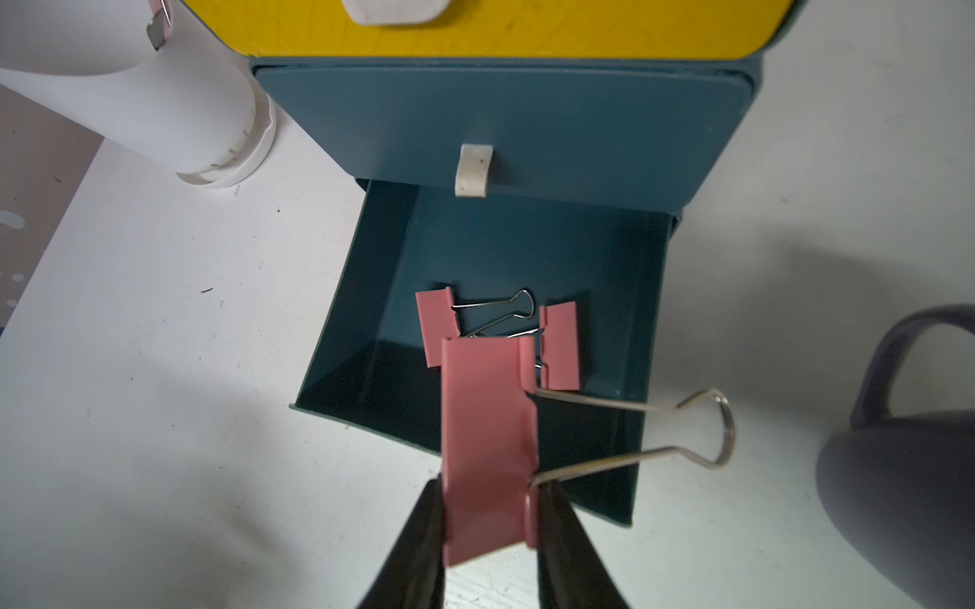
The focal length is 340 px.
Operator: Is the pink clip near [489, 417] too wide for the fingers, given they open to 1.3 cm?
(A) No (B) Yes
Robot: (B)
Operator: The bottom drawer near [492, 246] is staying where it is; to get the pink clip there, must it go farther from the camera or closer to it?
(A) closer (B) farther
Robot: (B)
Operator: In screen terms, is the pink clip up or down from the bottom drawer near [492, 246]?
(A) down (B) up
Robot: (A)
